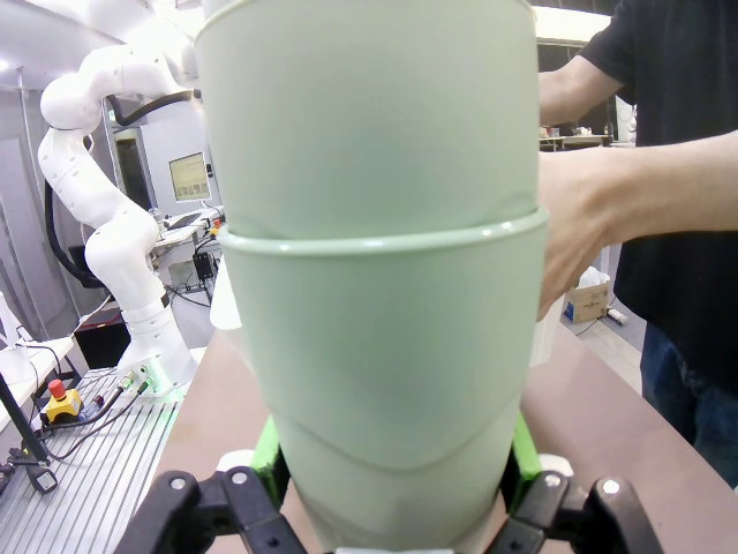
Prompt: When you look at this photo, can you tell me which of the two, pixel [183, 435] or pixel [208, 376], is positioned farther away from the camera that took it?
Response: Pixel [208, 376]

Prompt: How far off is pixel [450, 448] from whoever took this picture? A rough figure will do.
Response: Roughly 0.08 m

Prompt: In terms of distance to the camera, which is greater: pixel [156, 282] or pixel [35, 214]?
Response: Pixel [35, 214]

Prompt: Estimate depth: pixel [24, 158]. A rough figure will do.
Response: Roughly 3.09 m

